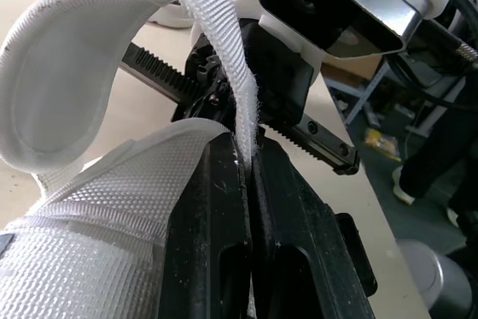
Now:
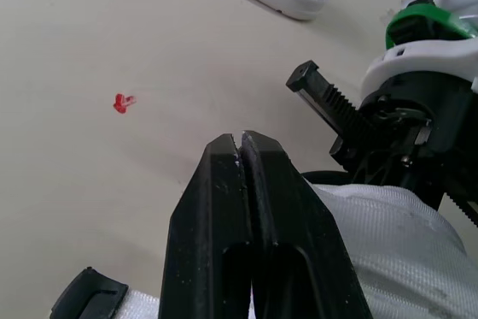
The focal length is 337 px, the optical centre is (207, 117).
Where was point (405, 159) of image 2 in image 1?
[212, 97]
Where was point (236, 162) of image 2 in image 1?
on the gripper
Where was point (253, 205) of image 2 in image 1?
on the gripper
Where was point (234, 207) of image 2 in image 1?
on the gripper
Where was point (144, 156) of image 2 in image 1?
out of view
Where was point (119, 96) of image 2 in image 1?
out of view
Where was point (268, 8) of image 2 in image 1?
hidden
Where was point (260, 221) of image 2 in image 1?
on the gripper
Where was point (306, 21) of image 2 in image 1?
[184, 29]
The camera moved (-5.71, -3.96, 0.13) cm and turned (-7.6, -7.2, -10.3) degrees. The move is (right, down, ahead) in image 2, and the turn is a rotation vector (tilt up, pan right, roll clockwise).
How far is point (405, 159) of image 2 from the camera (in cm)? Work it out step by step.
Match in image 1: (212, 97)
Lens distortion: small
Without the rotation = (212, 97) rotated by (7.6, 7.2, 10.3) degrees = (263, 56)
Shift in x = 263 − 405 = -142 px
Pixels from centre = 263 − 207 = 56 px
Depth = (focal length × move right − pixels from centre × move ahead) ÷ shift = (337 × (-5.71) − 56 × 0.13) ÷ (-142) = (-1924.27 − 7.28) ÷ (-142) = -1931.55 ÷ (-142) = 13.6 cm
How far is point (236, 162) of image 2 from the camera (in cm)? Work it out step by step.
Match in image 1: it moves with the camera, so can't triangulate
Estimated depth ≈ 7.7 cm
